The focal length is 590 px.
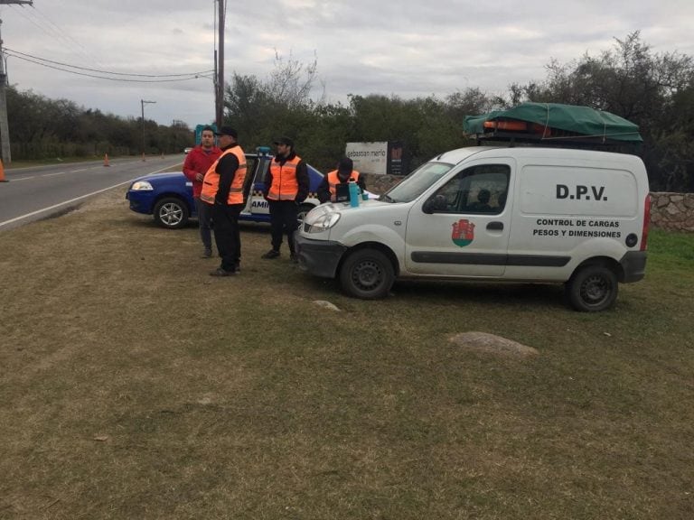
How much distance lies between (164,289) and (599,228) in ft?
16.1

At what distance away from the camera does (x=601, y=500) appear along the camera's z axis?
9.98 ft

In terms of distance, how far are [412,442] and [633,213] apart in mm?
4564

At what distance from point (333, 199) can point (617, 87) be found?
614 inches

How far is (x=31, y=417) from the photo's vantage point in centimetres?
354

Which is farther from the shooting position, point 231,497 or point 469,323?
point 469,323

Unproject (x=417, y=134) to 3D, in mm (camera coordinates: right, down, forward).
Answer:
(2444, -4342, 20359)

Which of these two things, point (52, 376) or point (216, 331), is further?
point (216, 331)

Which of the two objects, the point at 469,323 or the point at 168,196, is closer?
the point at 469,323

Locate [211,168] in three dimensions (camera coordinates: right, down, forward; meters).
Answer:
(-1.69, -1.15, 7.39)

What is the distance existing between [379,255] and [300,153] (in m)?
17.0

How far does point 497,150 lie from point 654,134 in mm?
14189

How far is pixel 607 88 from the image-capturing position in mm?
19984

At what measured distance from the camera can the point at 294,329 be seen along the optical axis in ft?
17.4

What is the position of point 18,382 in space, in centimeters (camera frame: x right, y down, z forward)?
(-222, 83, 399)

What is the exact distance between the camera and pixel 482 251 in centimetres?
657

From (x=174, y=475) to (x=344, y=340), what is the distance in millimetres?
2310

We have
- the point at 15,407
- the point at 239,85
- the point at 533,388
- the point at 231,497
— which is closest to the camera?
the point at 231,497

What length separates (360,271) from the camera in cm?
659

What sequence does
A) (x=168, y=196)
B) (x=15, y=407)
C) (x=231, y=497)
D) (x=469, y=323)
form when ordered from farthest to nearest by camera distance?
(x=168, y=196)
(x=469, y=323)
(x=15, y=407)
(x=231, y=497)

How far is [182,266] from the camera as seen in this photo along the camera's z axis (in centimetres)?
770

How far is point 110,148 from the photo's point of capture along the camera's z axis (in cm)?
7294

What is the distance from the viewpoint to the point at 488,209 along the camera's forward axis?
6.55m
